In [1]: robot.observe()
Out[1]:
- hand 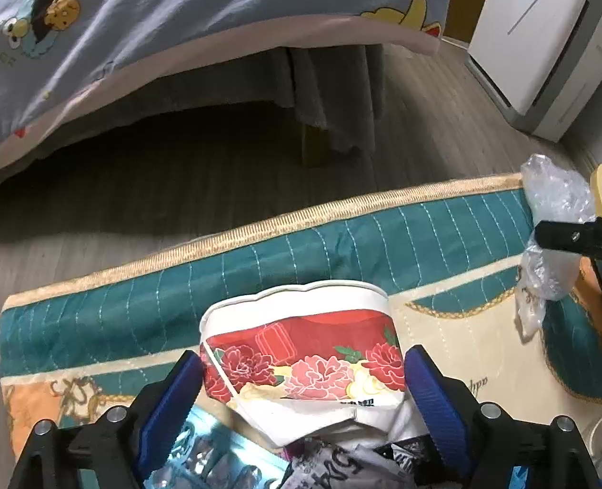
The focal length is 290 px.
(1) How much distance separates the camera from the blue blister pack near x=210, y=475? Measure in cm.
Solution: 10.4
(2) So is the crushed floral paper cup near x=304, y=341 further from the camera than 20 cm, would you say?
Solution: No.
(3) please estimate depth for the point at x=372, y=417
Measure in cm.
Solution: 9.4
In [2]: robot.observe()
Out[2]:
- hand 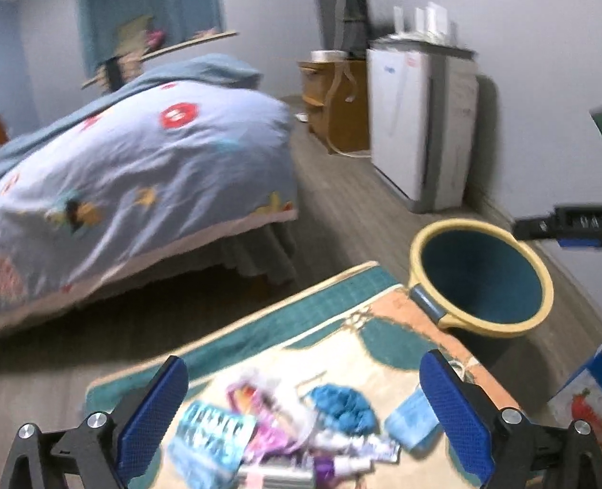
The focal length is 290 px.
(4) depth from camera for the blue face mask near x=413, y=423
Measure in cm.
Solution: 23.8
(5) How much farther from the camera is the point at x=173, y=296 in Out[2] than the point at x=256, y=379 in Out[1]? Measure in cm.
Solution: 68.4
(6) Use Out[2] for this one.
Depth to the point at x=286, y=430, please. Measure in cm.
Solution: 26.4
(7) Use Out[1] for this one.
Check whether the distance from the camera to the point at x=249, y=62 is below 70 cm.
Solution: Yes.
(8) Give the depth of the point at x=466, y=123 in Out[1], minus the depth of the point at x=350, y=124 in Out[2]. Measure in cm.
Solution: -78.5
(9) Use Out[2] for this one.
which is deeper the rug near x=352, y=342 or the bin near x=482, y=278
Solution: bin
